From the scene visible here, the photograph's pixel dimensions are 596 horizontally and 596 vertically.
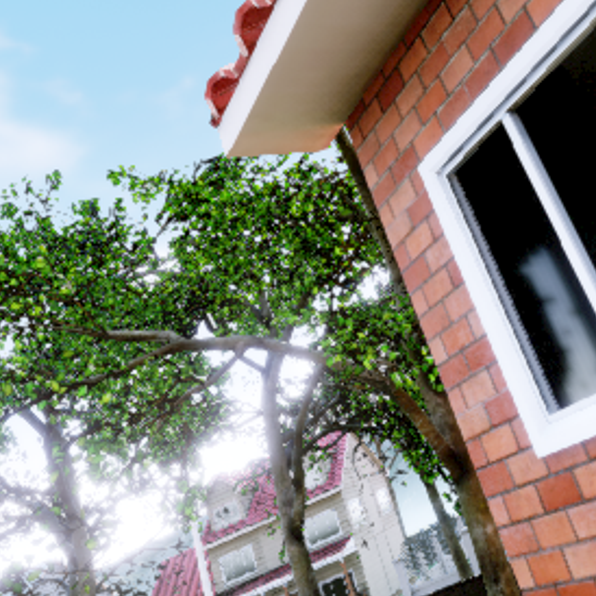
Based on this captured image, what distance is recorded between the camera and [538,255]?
2927 mm

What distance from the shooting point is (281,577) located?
129ft

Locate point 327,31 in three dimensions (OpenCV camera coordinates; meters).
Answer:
(0.12, -1.22, 3.07)

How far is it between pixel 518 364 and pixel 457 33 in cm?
147

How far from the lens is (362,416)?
1975 centimetres

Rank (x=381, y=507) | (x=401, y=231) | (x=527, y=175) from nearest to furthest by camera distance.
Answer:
(x=527, y=175), (x=401, y=231), (x=381, y=507)

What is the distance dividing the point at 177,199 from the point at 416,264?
10036 millimetres

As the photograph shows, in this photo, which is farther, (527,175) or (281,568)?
(281,568)

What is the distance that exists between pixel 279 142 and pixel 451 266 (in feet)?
4.25

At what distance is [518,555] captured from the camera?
10.5ft

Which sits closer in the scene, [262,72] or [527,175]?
[527,175]

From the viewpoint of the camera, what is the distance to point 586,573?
284cm

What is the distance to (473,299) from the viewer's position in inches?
123

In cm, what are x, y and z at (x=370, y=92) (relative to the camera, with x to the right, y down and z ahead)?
(38, -110, 362)

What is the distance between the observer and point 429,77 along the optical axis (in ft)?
10.3

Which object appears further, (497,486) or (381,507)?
(381,507)

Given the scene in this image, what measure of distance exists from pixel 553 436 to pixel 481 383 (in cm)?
47

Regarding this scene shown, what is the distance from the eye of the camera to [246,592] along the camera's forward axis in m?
40.1

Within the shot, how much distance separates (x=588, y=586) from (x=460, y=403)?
2.96ft

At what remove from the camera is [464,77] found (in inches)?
114

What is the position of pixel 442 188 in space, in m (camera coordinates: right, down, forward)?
(0.68, -0.51, 3.19)

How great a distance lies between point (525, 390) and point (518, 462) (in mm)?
347

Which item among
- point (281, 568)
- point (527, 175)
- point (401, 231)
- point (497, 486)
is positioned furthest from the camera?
point (281, 568)
